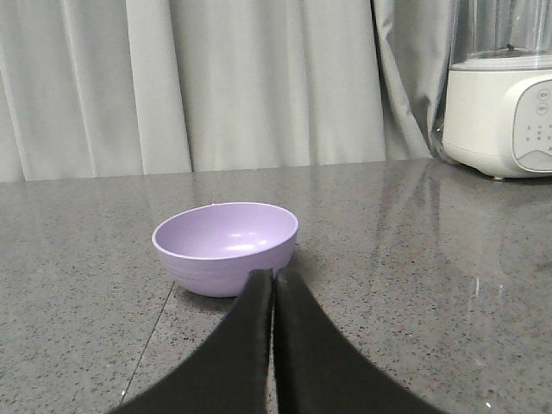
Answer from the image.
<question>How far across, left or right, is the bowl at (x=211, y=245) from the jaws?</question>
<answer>6.2 centimeters to the left.</answer>
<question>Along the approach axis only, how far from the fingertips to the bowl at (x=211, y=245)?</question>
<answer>29.4 centimeters.</answer>
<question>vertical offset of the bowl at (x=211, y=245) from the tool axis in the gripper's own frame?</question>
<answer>13.9 centimeters down.</answer>
